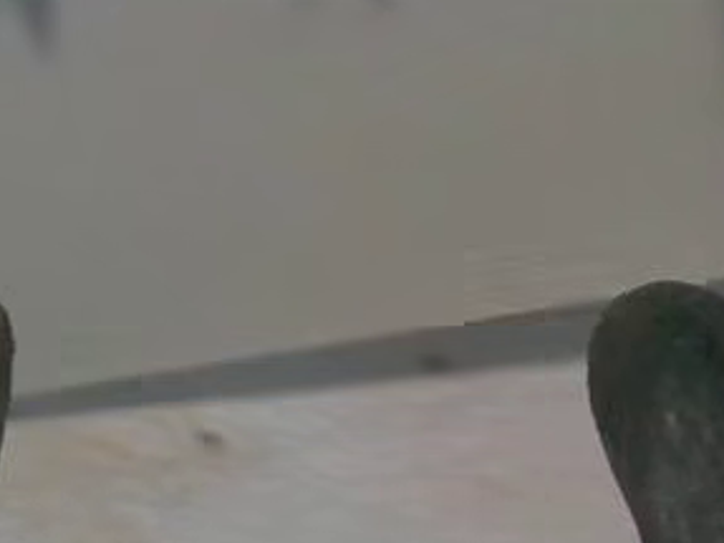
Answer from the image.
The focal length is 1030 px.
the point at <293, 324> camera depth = 18 cm
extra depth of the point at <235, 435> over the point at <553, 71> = 5 cm
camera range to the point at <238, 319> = 18 cm
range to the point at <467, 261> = 16 cm
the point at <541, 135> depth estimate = 15 cm
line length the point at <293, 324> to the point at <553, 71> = 6 cm
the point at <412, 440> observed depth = 18 cm
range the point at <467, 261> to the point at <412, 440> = 4 cm
